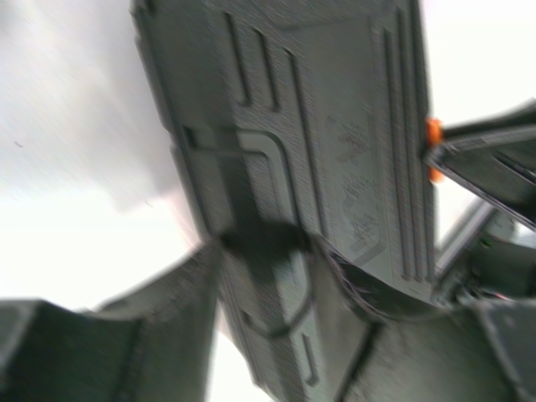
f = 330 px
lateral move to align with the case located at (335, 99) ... Right 1.2 inches
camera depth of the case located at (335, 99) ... 5.7 inches
